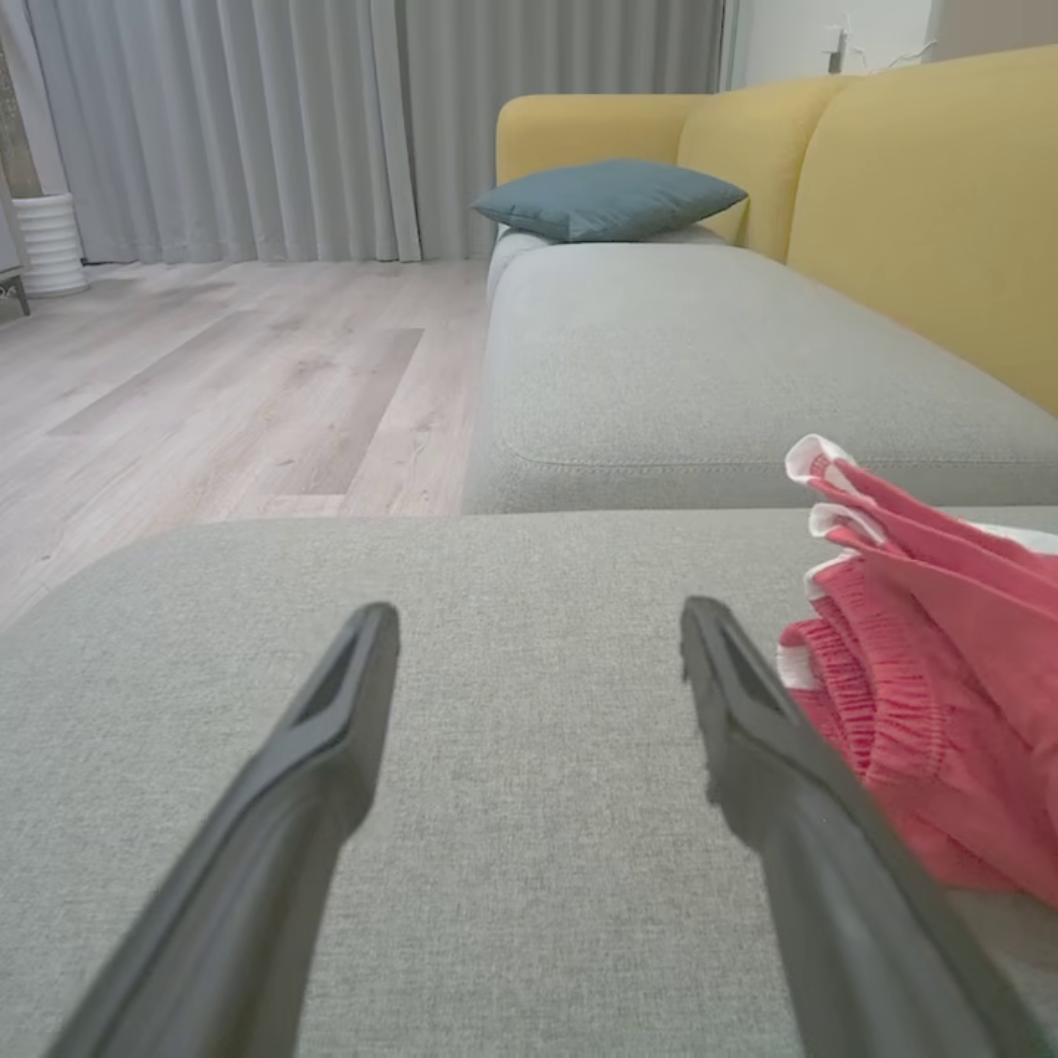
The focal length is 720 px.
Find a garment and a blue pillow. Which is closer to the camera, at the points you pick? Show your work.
Garment: at (1005, 661), depth ≈ 17.6 cm
Blue pillow: at (609, 199), depth ≈ 154.8 cm
Compare the depths: 17.6 < 154.8
Closer: garment
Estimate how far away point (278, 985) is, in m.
0.061
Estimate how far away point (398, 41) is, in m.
3.061
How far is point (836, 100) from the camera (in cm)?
131.4
